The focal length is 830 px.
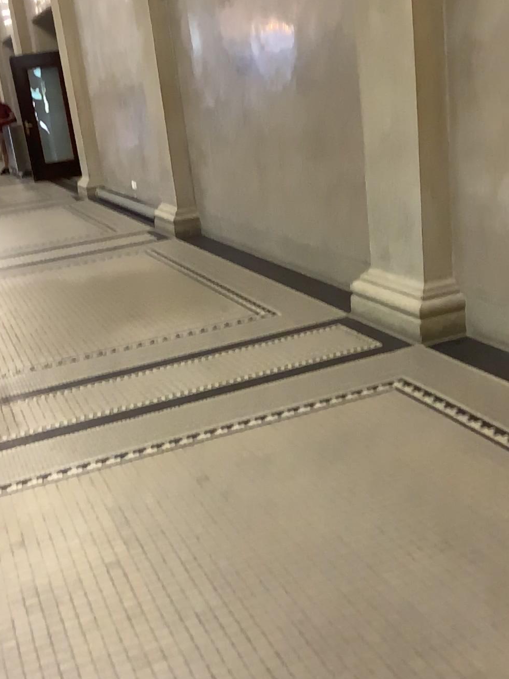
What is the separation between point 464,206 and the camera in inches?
164

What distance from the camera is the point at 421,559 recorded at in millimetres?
2472

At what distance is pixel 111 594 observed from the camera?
247 centimetres

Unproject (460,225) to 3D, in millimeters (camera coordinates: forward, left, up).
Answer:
(4251, -1043, 576)

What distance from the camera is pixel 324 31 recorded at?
4.71 metres

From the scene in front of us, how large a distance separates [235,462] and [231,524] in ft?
1.60

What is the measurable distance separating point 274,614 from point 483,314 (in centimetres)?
237

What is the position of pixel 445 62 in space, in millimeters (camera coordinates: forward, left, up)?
(4034, -911, 1325)

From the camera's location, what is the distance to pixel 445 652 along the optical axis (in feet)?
6.82

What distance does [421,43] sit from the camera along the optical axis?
398cm

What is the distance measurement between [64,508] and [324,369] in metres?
1.64

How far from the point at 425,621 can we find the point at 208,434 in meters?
1.54

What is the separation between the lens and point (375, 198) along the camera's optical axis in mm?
4541

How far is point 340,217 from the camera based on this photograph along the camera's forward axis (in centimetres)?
498

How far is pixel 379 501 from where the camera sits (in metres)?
2.83

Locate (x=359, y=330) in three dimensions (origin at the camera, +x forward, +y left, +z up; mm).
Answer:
(4760, -600, 51)
